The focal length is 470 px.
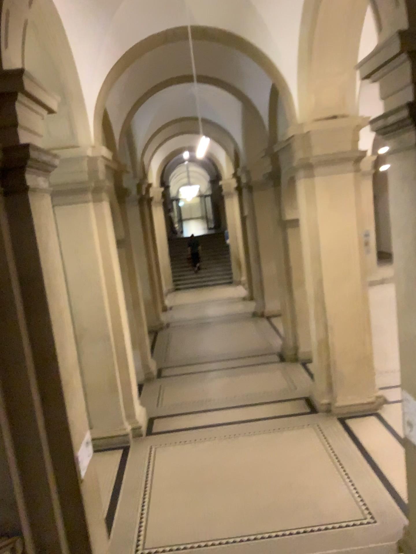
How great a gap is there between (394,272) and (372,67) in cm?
171

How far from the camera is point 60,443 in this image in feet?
12.2

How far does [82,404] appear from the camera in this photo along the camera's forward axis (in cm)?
402

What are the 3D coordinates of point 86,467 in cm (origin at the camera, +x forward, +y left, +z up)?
(391, 103, -162)

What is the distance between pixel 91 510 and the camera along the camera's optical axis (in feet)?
13.0

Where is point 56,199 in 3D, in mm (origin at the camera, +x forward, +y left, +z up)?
(3934, 1288, 645)

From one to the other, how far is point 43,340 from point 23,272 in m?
0.54

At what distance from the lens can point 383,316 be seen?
4.44m

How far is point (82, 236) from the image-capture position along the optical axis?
4.43 m

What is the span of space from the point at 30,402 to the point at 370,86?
145 inches

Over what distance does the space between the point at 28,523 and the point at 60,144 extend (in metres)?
3.12

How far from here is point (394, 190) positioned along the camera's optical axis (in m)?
3.85

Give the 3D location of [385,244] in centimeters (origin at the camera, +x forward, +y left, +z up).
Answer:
(414, -157, 27)

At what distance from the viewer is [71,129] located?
439cm

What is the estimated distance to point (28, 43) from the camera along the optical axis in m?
3.59

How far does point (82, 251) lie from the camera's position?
4422mm
